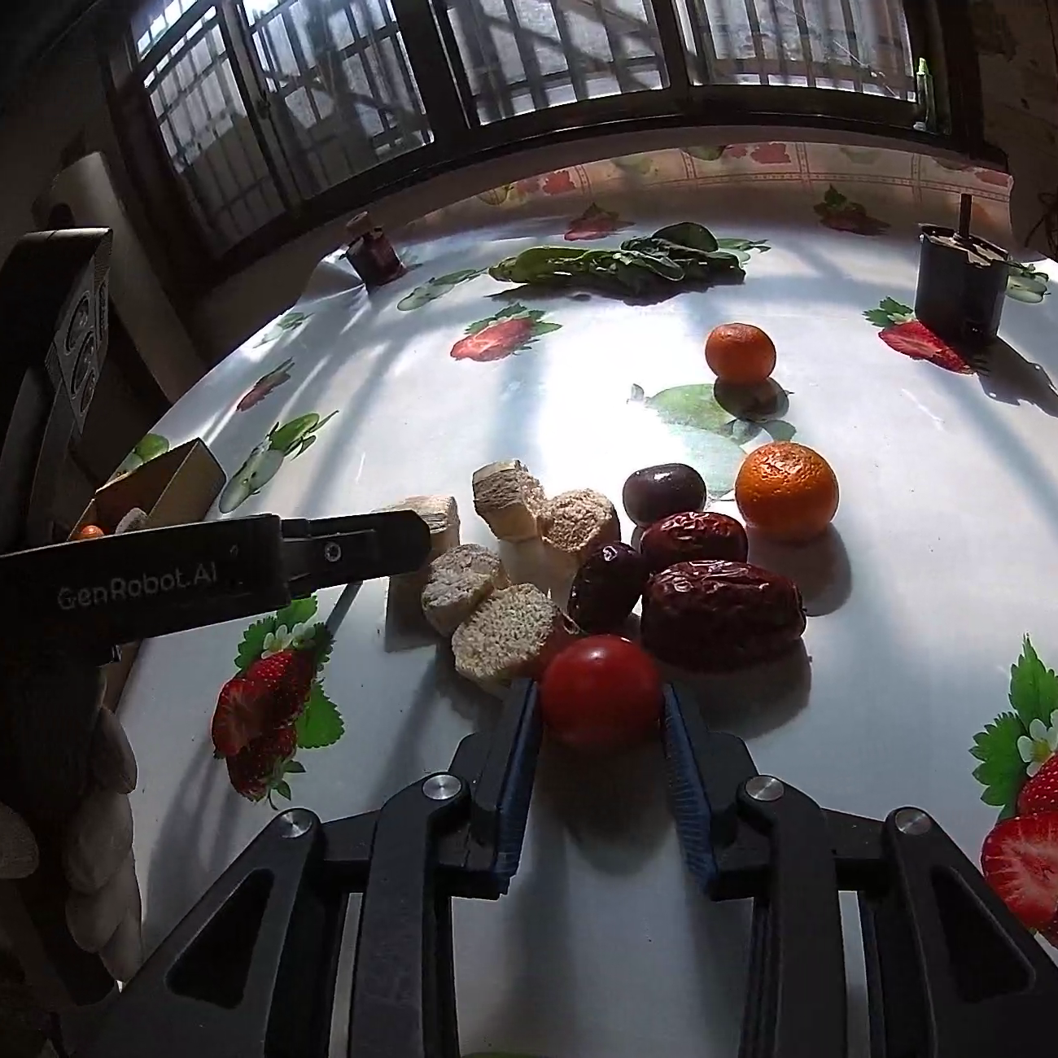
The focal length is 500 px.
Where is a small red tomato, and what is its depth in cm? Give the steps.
Pixel: (601, 691)
Opposite edges: (541, 695), (661, 688)
Size in pixels = sqrt((661 - 541)^2 + (695 - 688)^2) = 120 px
Physical size ≈ 2.7 cm
Distance = focal length * physical size / size in pixels = 500 * 2.7 / 120 = 11.2 cm
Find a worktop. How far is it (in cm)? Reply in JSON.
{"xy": [929, 504], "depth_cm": 14.7}
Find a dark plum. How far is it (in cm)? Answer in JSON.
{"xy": [664, 491], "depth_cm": 14.9}
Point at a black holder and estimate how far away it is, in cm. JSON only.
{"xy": [958, 281], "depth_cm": 18.4}
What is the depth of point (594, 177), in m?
0.435
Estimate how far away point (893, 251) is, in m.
0.304
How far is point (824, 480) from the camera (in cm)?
13.3
